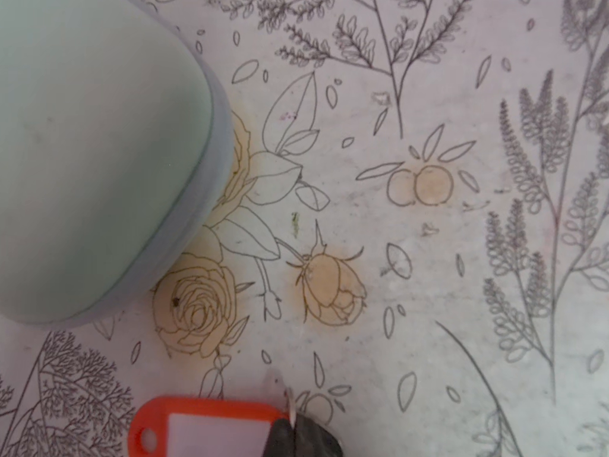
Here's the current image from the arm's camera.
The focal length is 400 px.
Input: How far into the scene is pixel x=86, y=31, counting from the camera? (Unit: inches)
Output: The depth is 3.1 in.
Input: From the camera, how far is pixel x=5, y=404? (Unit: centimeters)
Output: 12.3 cm or so.
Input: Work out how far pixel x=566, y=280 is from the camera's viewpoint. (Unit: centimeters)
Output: Roughly 10.2 cm.
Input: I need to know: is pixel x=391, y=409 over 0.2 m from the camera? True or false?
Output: False
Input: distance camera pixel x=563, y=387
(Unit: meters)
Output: That's 0.099 m.
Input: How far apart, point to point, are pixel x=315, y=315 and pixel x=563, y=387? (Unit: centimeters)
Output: About 6.2 cm, straight-line.
